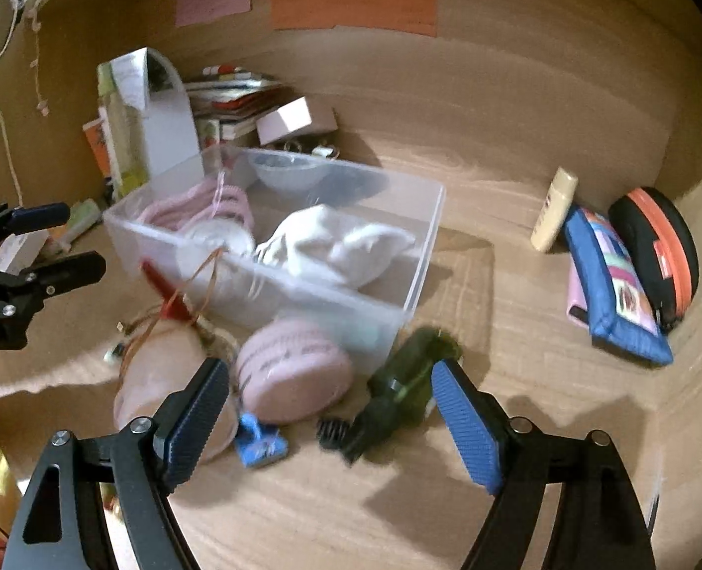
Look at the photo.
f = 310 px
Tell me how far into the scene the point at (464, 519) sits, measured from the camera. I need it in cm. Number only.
12.9
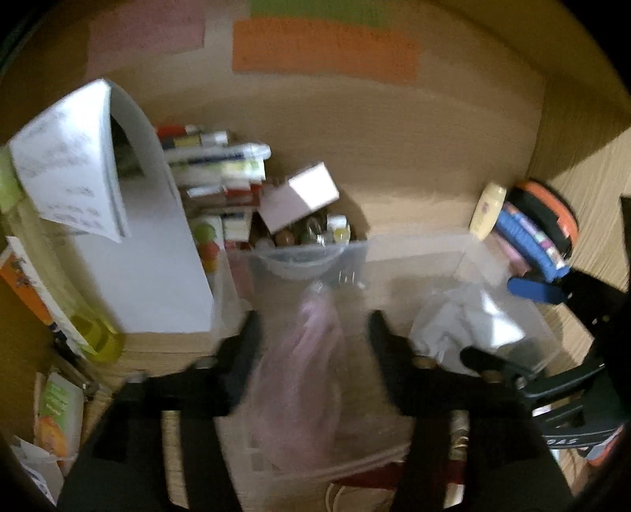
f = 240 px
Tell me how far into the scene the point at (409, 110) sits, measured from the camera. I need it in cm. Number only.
23.9
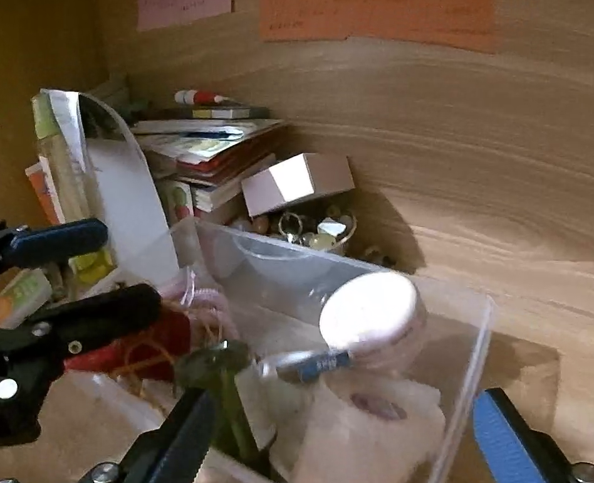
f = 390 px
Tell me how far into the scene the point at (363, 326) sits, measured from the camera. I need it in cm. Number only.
20.3
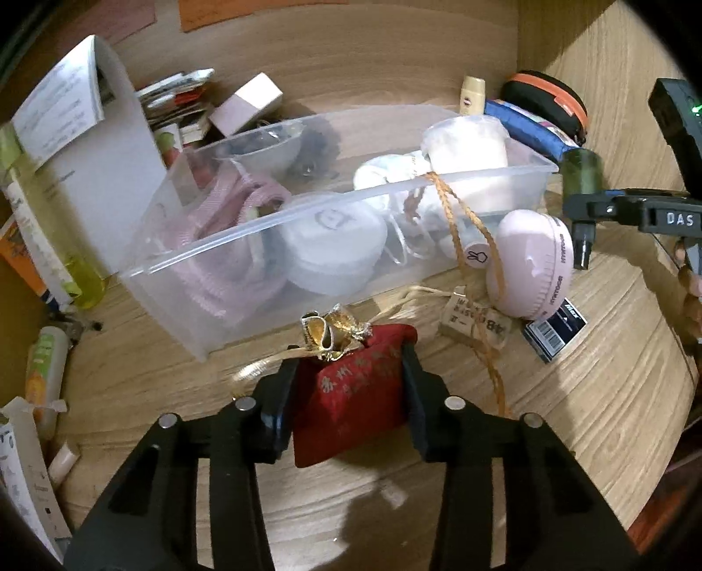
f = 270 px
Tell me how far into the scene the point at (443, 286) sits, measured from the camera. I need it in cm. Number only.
16.6
